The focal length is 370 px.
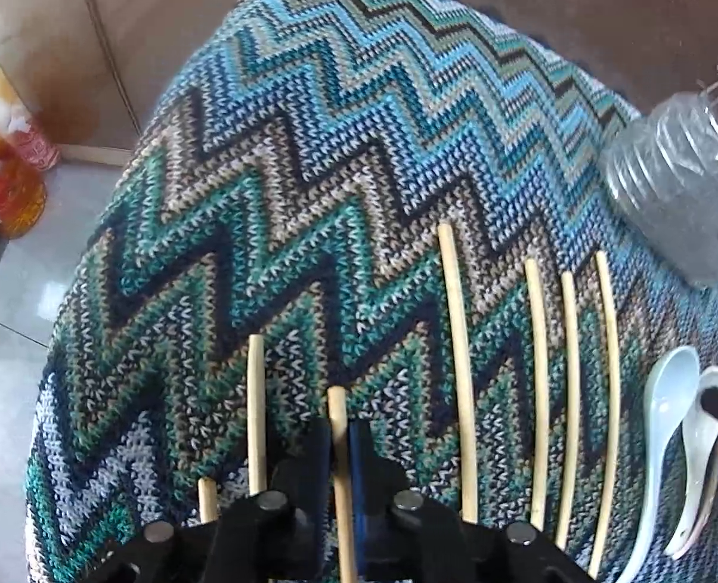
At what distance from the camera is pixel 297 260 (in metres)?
0.133

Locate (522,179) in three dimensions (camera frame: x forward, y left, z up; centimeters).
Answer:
(17.0, -8.4, 5.9)

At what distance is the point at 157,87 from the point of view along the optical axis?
15.08 inches

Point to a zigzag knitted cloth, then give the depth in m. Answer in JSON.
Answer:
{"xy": [322, 182], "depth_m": 0.143}

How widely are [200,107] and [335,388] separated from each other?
0.418 ft

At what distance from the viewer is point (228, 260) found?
12.7 centimetres

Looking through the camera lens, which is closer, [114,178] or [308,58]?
[308,58]

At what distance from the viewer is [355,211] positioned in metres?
0.143

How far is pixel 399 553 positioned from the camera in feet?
0.192

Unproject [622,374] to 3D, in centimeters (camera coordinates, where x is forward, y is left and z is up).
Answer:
(15.5, -14.2, -3.9)

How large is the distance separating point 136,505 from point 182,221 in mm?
106

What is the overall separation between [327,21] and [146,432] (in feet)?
0.749

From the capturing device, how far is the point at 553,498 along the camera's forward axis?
130mm

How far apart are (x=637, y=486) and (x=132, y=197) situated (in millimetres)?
288

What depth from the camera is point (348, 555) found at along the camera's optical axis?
4.19 inches

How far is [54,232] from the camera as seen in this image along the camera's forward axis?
54.9 centimetres

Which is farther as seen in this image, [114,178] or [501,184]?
[114,178]

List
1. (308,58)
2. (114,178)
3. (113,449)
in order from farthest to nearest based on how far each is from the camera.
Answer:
(114,178)
(308,58)
(113,449)
